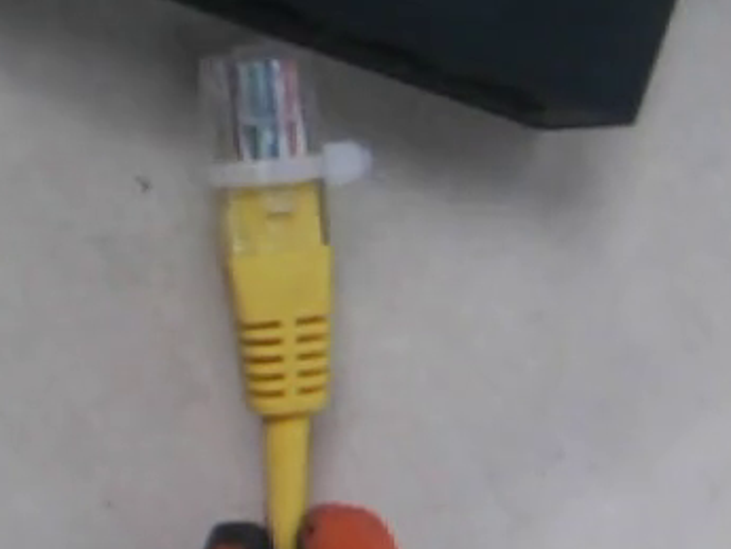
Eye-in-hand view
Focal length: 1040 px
distance the surface at (217, 450) to the surface at (119, 96): 4.8 cm.
distance the surface at (607, 24) to the surface at (253, 306): 4.9 cm.
distance the surface at (344, 168) to the surface at (215, 130): 1.7 cm.
the surface at (539, 253) camera range: 14.9 cm.
camera depth of the surface at (253, 306): 11.7 cm.
the surface at (119, 96) camera depth: 13.0 cm.
